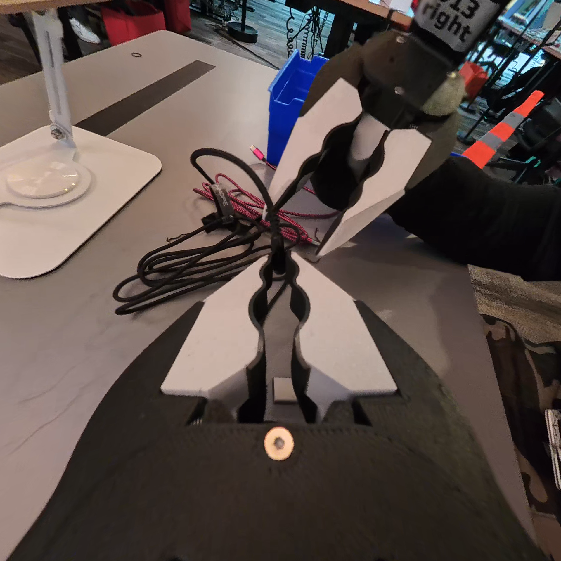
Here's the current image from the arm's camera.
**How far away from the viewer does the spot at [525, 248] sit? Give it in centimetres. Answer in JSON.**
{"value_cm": 27}

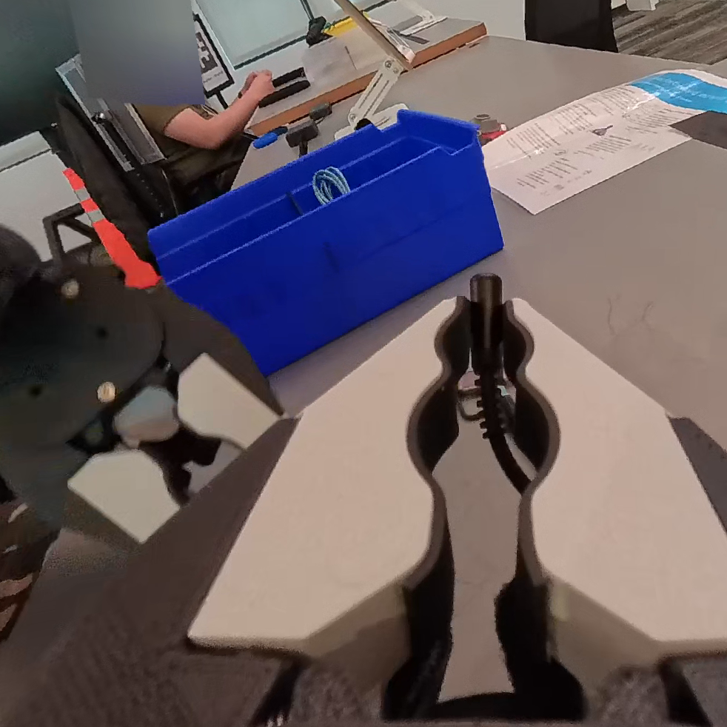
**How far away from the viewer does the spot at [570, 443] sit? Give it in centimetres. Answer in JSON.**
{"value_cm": 9}

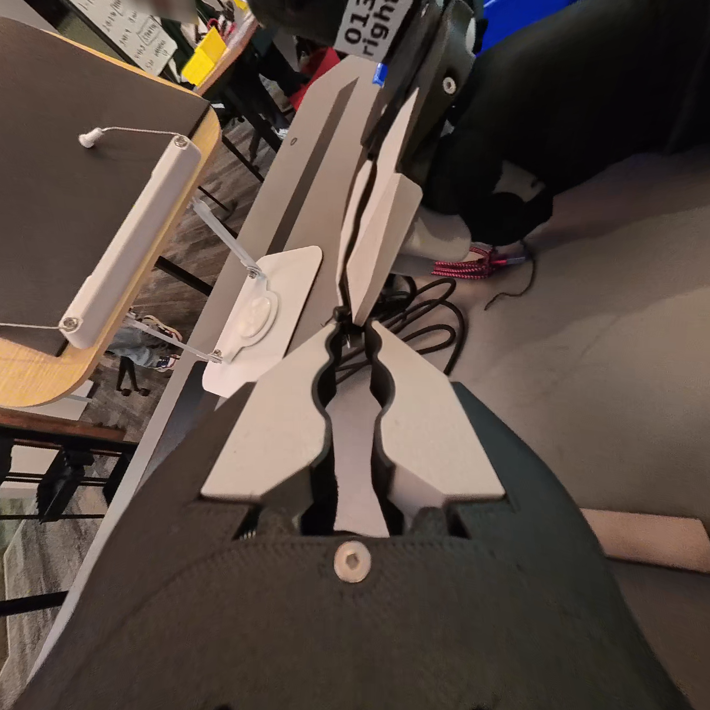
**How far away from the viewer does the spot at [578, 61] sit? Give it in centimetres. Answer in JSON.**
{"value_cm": 13}

